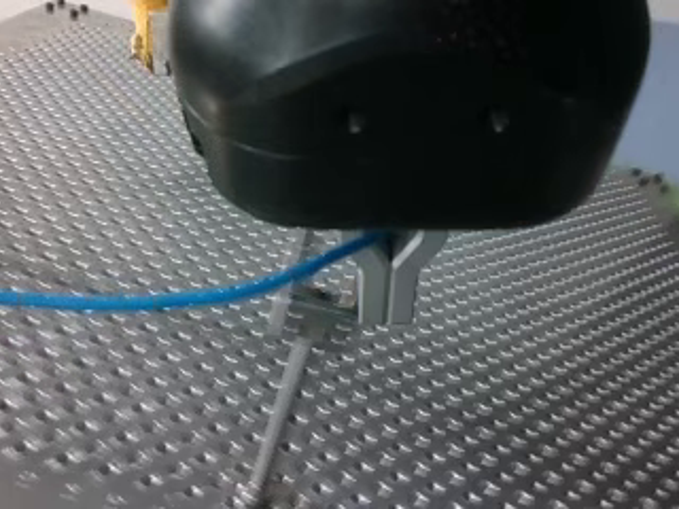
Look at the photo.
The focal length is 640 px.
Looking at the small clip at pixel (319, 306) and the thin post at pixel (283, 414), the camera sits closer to the small clip.
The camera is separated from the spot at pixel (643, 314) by 22.0 in.
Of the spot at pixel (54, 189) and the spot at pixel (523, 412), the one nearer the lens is the spot at pixel (523, 412).
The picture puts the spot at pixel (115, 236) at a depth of 17.8 in.
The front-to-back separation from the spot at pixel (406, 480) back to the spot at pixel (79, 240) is 3.8 in.
